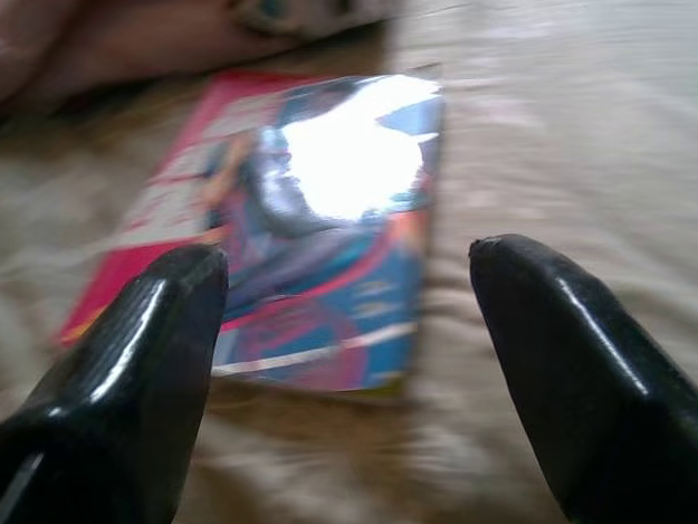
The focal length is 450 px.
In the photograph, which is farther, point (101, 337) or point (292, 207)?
point (292, 207)

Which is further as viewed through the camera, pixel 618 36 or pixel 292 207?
pixel 618 36

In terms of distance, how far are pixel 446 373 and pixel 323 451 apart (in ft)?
0.18

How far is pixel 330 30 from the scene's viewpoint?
1.024 ft

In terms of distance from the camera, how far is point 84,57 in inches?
11.06

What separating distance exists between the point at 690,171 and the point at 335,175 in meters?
0.18

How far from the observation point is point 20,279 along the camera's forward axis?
212 millimetres

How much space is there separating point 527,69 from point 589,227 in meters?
0.14

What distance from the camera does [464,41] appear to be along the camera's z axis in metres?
0.32

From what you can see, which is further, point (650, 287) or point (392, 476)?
point (650, 287)

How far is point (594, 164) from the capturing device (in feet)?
0.77

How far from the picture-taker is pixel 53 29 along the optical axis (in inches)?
10.66

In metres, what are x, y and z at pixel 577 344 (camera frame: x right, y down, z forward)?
(0.033, 0.012, 0.064)

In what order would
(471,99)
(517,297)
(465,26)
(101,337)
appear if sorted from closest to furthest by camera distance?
(101,337)
(517,297)
(471,99)
(465,26)

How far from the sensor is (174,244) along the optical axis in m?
0.21

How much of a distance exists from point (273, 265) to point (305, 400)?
6.0cm

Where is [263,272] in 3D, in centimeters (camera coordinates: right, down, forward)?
(-3.8, 0.4, 19.7)

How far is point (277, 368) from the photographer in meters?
0.17

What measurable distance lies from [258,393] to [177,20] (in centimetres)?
25.5

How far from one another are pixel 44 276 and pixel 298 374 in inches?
5.45

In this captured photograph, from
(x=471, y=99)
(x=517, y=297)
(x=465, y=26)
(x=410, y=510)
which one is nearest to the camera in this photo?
(x=517, y=297)

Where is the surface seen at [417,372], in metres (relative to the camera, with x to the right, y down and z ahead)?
(0.027, 0.043, 0.176)

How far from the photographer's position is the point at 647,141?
0.24m
